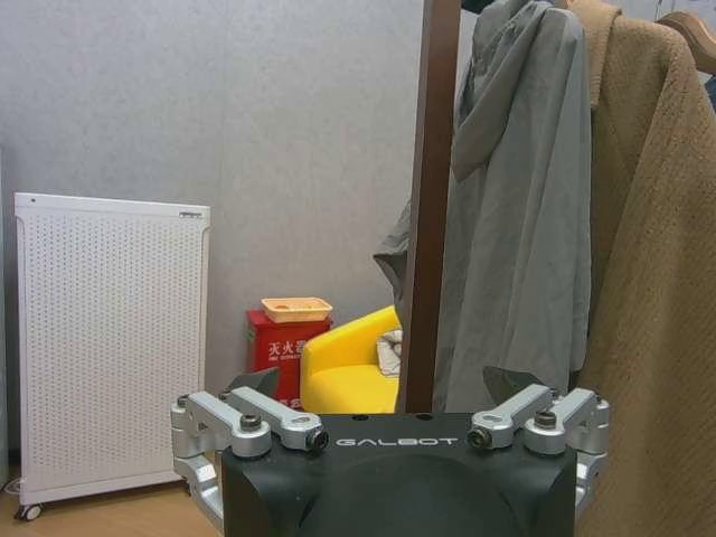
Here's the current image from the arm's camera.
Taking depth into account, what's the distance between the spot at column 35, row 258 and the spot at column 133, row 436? About 61.9 cm.
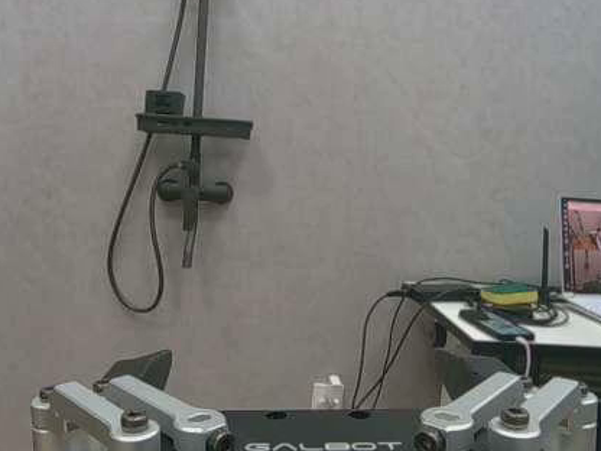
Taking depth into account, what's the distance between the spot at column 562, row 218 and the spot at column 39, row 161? About 132.4 cm.
